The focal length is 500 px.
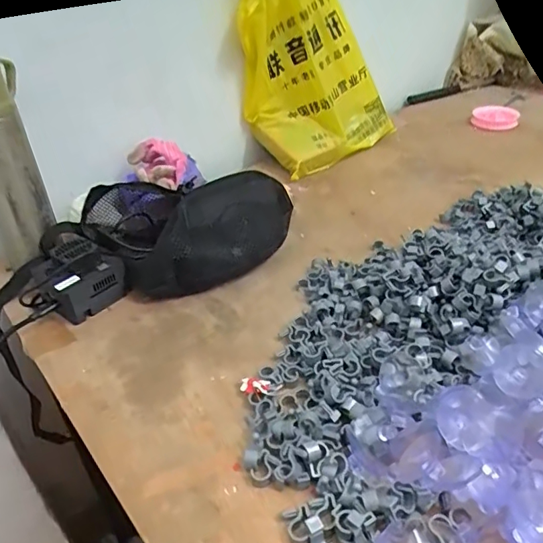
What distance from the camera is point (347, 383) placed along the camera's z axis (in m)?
0.420

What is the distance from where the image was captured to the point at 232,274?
582 mm

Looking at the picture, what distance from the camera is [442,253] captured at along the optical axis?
515mm

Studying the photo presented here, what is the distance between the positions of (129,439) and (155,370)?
7.8cm

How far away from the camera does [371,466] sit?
0.369 meters

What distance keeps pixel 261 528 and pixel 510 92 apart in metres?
1.084

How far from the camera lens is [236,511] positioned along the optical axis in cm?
36.0

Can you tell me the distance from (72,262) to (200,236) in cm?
14.4

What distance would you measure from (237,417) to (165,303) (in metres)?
0.187

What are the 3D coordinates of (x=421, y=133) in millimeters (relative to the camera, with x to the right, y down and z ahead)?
(280, -257, 941)

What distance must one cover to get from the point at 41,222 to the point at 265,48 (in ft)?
1.406

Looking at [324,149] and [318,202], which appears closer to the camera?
[318,202]

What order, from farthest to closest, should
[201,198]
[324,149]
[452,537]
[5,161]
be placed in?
1. [324,149]
2. [201,198]
3. [5,161]
4. [452,537]

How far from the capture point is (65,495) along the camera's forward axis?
94.7 centimetres

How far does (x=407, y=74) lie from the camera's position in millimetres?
1038

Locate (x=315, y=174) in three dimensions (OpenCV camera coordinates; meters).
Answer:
(0.071, -0.157, 0.819)

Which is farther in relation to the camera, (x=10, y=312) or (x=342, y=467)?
(x=10, y=312)

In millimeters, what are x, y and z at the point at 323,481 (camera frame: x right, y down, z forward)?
(37, 150, 360)

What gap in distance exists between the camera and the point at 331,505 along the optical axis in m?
0.351

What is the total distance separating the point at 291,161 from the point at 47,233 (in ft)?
1.243

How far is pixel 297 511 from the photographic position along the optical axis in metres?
0.350

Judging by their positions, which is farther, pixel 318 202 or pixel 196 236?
pixel 318 202

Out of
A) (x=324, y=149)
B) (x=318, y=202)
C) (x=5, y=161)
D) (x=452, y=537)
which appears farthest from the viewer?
(x=324, y=149)
